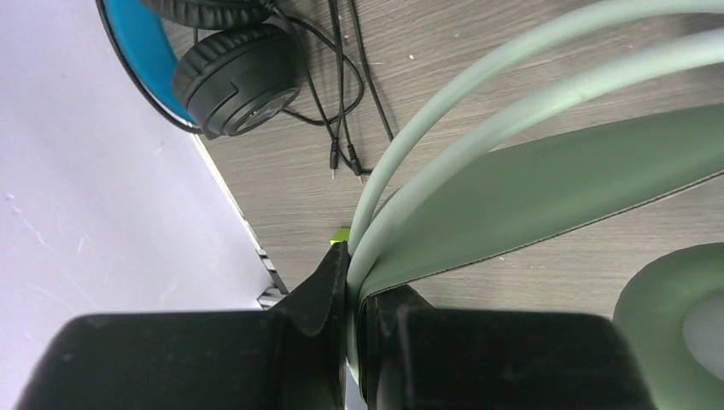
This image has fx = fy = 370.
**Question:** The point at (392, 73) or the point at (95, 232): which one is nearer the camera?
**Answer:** The point at (392, 73)

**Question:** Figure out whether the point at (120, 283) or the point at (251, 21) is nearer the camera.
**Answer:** The point at (251, 21)

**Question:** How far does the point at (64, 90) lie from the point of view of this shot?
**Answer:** Around 40.8 cm

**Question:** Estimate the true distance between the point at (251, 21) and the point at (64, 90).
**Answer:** Around 30.0 cm

